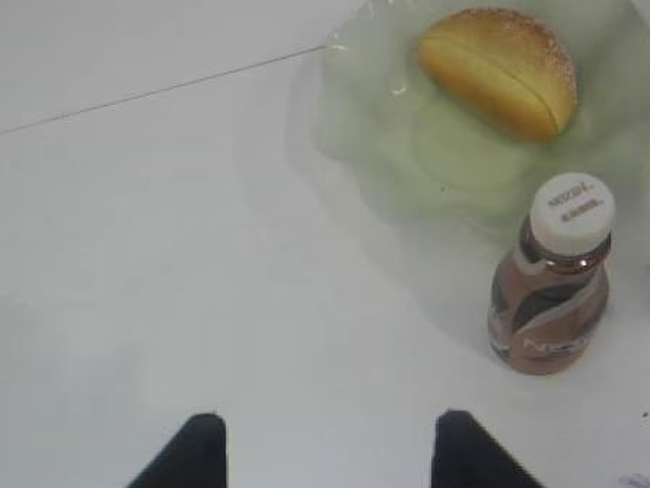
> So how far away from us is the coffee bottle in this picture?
321 millimetres
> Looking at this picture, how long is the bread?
108 millimetres
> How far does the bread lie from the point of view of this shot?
455 millimetres
